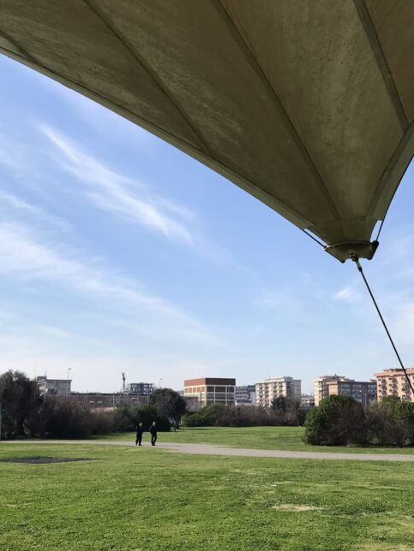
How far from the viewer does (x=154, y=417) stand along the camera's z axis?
3801 cm

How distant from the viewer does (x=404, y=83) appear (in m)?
3.79

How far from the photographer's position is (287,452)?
68.3ft

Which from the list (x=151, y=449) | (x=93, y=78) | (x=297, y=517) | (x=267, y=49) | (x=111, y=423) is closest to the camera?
(x=267, y=49)

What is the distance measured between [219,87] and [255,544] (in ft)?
19.1

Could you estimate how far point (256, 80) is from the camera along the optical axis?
12.7ft

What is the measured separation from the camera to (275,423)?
55.3 meters

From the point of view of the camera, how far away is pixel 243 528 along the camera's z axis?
8.20 metres

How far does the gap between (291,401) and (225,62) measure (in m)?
57.9

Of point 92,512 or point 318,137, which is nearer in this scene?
point 318,137

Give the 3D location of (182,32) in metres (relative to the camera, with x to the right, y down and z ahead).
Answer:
(-0.15, -1.52, 3.53)

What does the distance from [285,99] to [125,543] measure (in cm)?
601

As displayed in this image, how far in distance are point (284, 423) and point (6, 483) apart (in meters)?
45.1

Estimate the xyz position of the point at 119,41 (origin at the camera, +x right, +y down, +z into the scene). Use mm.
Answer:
(-578, -1554, 3768)

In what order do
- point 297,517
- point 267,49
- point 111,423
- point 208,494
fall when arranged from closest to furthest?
point 267,49 → point 297,517 → point 208,494 → point 111,423

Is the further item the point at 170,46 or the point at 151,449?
the point at 151,449

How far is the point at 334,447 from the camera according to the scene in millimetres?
22886

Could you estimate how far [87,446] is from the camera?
24.9 meters

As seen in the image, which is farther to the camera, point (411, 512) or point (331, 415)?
point (331, 415)

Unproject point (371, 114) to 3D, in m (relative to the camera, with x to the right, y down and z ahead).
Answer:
(1.19, -1.17, 4.08)

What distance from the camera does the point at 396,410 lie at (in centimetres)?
2382

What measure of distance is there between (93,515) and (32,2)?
7913mm

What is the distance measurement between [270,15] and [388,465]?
15.0m
